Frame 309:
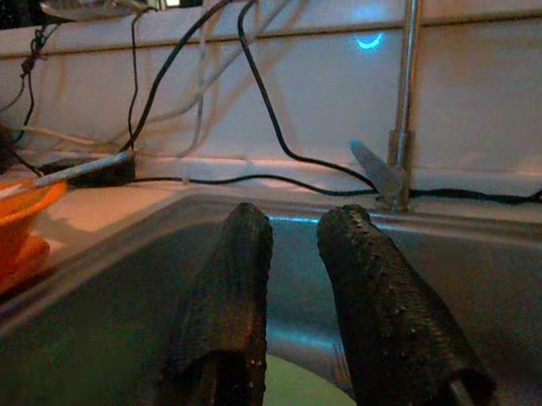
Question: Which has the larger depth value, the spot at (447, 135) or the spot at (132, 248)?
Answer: spot at (447, 135)

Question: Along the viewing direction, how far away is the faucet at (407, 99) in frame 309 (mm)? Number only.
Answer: 352

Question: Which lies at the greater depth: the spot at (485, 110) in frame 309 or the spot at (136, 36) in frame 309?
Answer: spot at (136, 36) in frame 309

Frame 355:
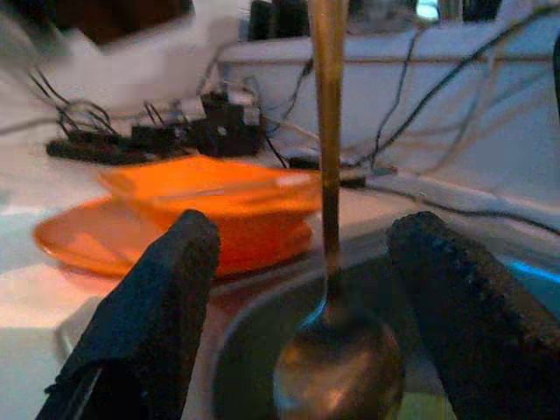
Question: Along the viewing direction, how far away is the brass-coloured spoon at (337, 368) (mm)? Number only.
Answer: 108

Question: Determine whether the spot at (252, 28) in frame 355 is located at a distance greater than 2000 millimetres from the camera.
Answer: no

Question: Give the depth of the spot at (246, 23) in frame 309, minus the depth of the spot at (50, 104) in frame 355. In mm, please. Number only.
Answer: -291

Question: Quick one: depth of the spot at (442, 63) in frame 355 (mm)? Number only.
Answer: 452

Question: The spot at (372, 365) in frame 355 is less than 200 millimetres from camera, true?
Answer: yes

